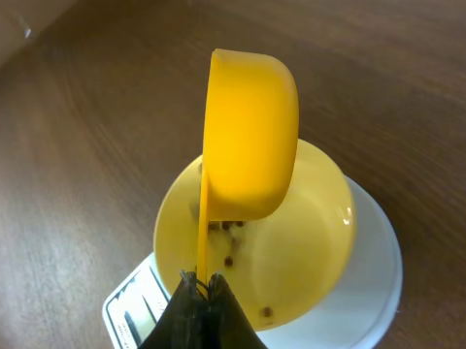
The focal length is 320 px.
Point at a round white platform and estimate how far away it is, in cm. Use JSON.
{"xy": [348, 323], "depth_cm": 17.5}
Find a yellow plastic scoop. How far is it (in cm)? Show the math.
Pixel: (252, 108)
Opposite edges: (203, 165), (292, 171)
Apparent size = sqrt((292 - 203)**2 + (171 - 165)**2) = 89 px
True size ~ 3.1 cm
Distance from the camera = focal length * true size / apparent size = 320 * 3.1 / 89 = 11.1 cm
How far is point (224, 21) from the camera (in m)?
0.455
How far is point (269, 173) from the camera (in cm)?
10.5
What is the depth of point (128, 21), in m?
0.589
